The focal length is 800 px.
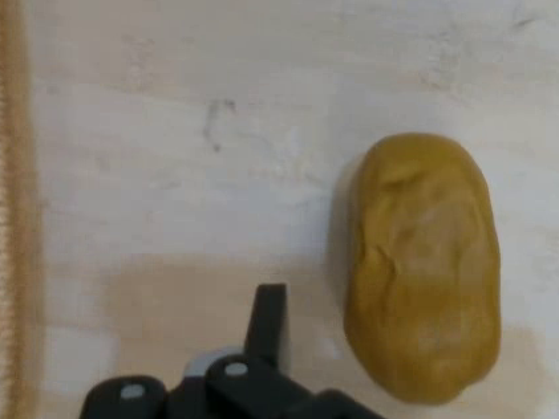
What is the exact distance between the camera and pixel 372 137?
33.4 centimetres

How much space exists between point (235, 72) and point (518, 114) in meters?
0.12

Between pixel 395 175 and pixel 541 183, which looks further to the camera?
pixel 541 183

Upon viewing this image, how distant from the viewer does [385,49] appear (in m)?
0.34

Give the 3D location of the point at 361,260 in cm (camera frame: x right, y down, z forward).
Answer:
(2.8, 1.7, 27.2)

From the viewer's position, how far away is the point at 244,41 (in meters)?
0.34

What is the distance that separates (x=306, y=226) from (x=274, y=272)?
0.91 inches

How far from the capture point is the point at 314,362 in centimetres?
32.3

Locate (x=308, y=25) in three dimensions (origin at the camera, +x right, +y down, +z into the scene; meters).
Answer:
(0.013, -0.080, 0.344)

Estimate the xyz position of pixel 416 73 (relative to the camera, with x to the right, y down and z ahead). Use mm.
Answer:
(58, -58, 337)

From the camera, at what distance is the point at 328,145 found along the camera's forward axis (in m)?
0.34

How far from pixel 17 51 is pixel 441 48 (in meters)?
0.18

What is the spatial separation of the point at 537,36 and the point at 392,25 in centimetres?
6.1

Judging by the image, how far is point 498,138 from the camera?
1.085 feet

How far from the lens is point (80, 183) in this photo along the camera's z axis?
0.34m

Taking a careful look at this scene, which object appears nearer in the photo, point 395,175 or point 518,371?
point 395,175

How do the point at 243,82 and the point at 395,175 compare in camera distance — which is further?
the point at 243,82

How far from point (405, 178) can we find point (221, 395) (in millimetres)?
162

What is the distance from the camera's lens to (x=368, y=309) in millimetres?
270

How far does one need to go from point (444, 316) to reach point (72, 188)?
0.17 meters

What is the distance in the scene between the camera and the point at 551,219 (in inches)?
12.77
